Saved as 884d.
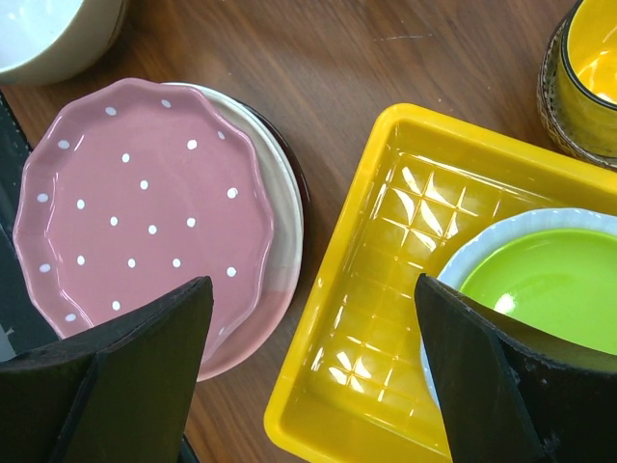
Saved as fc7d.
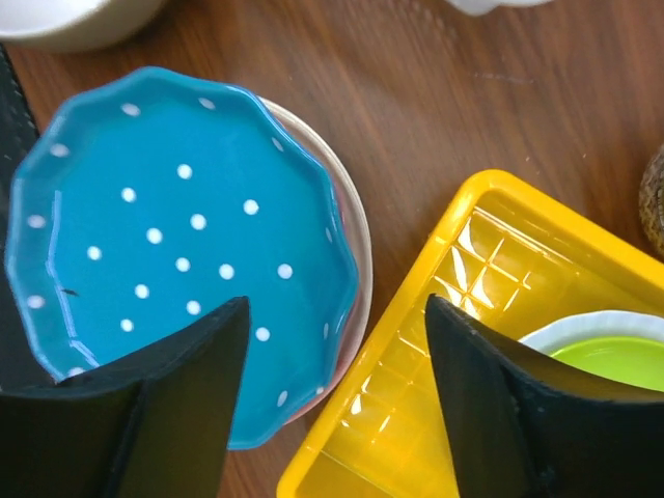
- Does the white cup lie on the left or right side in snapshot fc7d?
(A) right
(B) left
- (B) left
